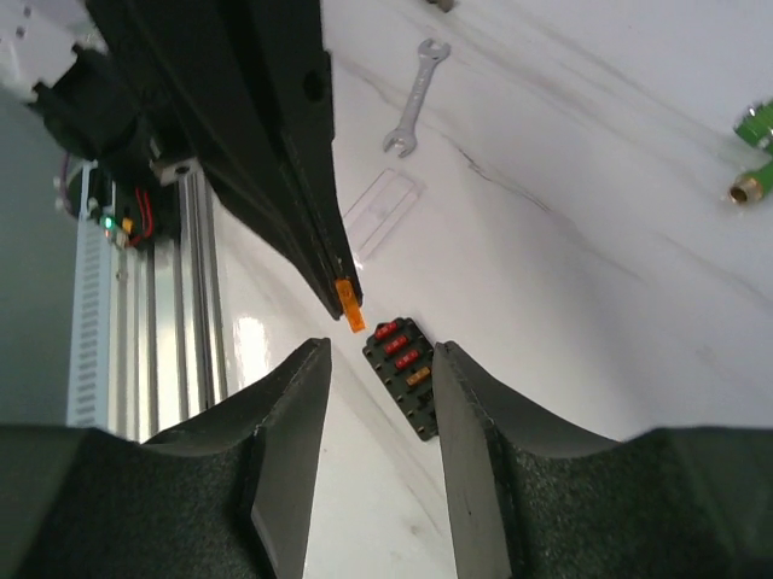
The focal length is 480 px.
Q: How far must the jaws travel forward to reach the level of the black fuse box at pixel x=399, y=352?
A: Around 12.8 cm forward.
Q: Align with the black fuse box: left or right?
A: Right for the black fuse box.
